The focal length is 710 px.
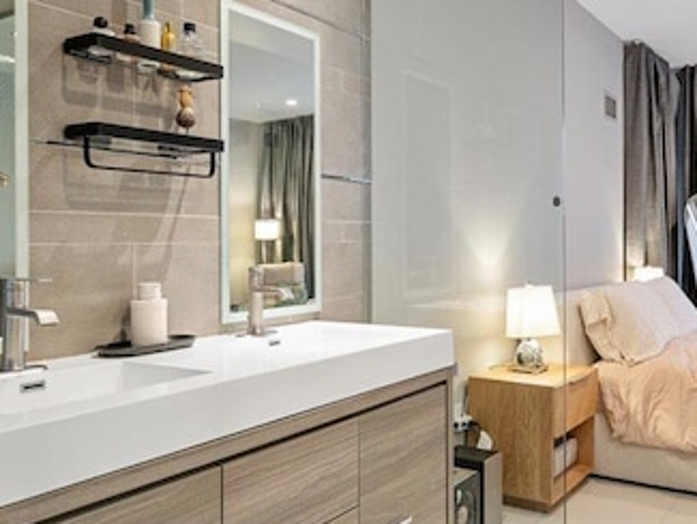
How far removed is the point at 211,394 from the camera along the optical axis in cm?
128

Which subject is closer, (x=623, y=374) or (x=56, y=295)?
(x=56, y=295)

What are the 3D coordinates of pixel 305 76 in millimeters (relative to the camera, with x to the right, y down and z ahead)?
(-136, -600, 2303)

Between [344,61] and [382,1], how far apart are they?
0.32m

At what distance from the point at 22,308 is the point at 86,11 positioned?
707 mm

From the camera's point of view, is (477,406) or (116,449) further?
(477,406)

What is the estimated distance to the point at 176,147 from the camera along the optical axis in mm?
1804

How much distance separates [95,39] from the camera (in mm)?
1597

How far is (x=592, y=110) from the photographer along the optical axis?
463 centimetres

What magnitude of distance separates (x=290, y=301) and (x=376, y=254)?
472 millimetres

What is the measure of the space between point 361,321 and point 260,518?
123cm

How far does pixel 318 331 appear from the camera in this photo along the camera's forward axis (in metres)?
2.15

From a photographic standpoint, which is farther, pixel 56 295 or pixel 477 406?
pixel 477 406

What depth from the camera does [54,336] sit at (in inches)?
63.5

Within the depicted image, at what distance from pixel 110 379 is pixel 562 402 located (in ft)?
5.87

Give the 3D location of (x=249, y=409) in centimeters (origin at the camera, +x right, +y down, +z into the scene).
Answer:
(-18, 28, 135)

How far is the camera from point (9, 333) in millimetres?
1457

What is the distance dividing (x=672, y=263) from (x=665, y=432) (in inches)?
112

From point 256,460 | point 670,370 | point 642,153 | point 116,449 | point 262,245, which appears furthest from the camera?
point 642,153

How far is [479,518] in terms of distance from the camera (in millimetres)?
2516

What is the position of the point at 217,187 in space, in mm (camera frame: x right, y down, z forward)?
(-364, -208, 2012)

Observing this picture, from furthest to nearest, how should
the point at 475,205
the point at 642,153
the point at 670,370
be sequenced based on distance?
1. the point at 642,153
2. the point at 670,370
3. the point at 475,205

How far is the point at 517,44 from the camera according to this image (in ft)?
8.55
